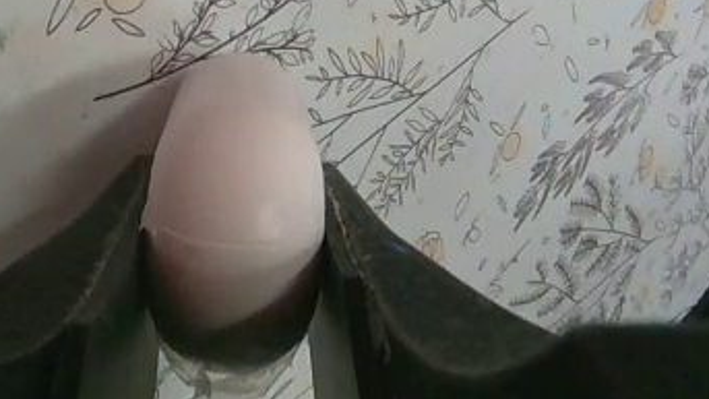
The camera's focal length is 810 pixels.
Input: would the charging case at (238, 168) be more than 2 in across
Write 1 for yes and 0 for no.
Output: 0
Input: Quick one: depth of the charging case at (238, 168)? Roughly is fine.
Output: 10 cm
